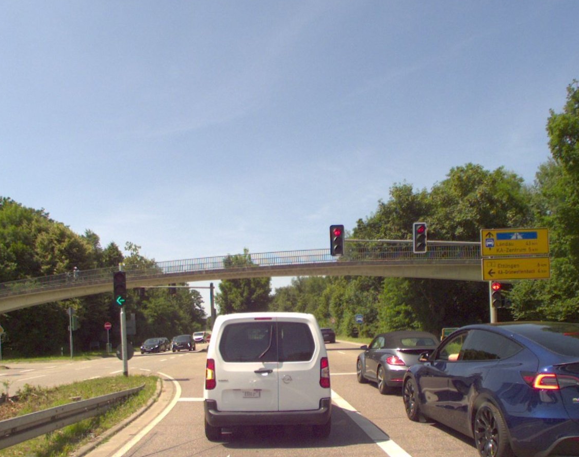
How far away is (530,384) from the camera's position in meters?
4.91

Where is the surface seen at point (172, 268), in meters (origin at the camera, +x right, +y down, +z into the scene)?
(-9.40, 3.20, 39.36)

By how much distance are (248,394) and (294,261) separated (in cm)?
3053

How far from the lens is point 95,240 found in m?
75.3

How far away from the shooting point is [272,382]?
6.40 meters

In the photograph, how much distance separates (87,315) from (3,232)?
523 inches

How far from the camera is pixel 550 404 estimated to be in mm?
4721

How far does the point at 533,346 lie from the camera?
5267 millimetres

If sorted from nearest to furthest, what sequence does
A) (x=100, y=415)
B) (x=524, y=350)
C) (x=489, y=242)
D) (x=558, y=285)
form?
(x=524, y=350) → (x=100, y=415) → (x=489, y=242) → (x=558, y=285)

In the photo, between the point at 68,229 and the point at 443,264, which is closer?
the point at 443,264

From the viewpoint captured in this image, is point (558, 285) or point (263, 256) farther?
point (263, 256)

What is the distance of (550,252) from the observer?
2713 centimetres

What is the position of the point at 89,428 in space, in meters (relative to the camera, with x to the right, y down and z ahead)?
(-3.00, 2.92, 6.90)

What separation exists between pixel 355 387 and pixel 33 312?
4624 cm

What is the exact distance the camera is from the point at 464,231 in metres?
37.4

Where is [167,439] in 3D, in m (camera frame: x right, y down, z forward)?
(-1.78, 2.98, 6.72)

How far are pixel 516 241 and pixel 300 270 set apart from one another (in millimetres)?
17052

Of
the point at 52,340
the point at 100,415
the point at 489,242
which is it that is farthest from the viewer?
the point at 52,340

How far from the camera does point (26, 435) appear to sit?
538 centimetres

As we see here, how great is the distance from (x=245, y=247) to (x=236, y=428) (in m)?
53.3

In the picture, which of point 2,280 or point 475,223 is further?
point 2,280

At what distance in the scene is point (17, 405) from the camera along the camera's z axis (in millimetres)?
9288

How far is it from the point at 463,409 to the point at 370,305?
51.3m
